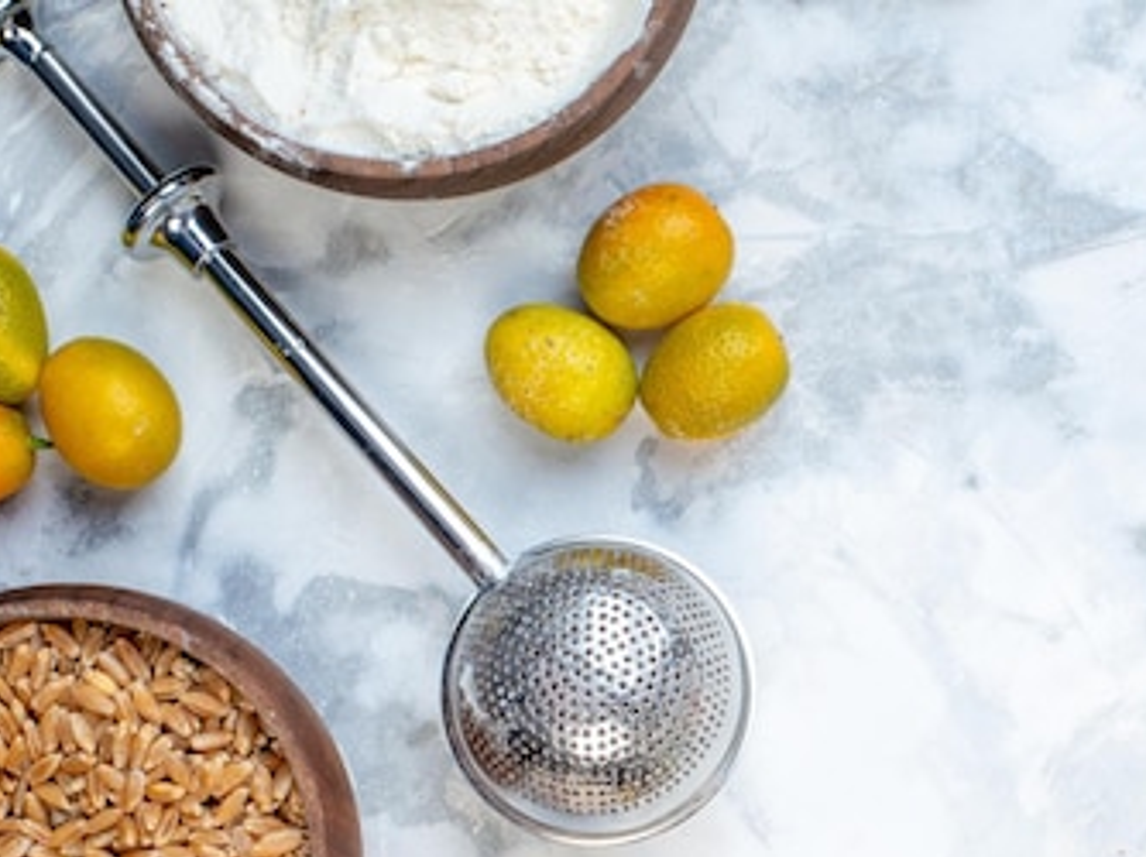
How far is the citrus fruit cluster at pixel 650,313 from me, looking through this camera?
around 65.1 cm
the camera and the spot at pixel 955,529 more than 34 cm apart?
yes
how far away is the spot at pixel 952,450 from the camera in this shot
around 66.8 cm
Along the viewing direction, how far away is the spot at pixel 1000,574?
around 66.7 cm
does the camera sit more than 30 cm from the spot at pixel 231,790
yes
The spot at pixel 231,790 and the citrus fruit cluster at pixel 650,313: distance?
around 10.9 cm
